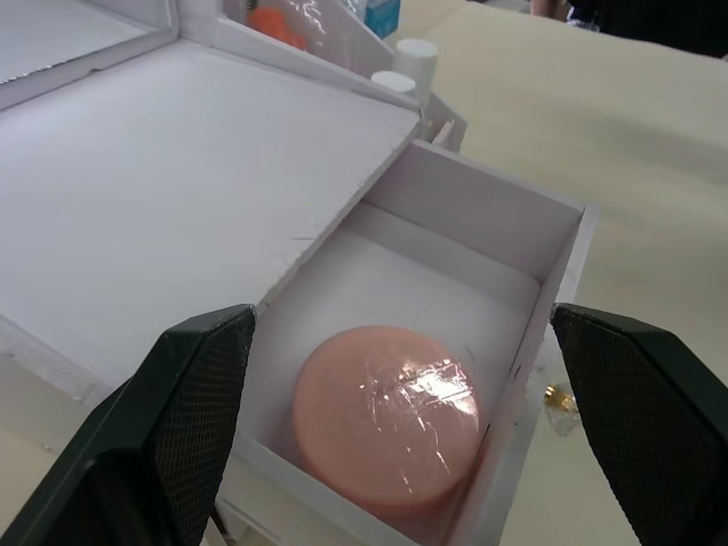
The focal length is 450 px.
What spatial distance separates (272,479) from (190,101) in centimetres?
15.5

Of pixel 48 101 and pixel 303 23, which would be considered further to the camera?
pixel 303 23

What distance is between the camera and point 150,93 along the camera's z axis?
0.187m

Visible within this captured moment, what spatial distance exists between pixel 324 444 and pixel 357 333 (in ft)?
0.120

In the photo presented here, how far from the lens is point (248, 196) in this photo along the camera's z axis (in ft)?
0.479

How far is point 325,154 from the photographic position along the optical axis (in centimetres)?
16.6

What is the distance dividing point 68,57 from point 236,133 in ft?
0.234

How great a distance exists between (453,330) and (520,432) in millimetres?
70

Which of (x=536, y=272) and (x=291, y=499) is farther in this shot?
(x=536, y=272)

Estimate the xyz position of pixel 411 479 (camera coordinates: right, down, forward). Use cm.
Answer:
(1.3, 5.3, 11.2)

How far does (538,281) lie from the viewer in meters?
0.199

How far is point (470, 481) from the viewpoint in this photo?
11.8 cm

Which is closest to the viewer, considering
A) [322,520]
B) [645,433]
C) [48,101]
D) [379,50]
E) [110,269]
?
[645,433]

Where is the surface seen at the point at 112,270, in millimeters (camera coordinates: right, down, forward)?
(-66, 0, 120)

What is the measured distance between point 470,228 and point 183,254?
0.415 feet

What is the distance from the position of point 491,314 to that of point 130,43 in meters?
0.192

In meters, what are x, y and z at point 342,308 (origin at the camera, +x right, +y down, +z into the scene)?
(-0.006, 0.015, 0.176)

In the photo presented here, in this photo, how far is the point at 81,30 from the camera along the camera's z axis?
184mm

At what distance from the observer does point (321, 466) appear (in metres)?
0.113

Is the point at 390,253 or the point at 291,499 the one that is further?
the point at 390,253

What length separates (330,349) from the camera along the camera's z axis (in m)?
0.138

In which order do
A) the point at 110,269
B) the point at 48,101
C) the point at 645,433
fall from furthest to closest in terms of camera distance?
the point at 48,101, the point at 110,269, the point at 645,433

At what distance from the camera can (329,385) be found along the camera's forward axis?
129 mm
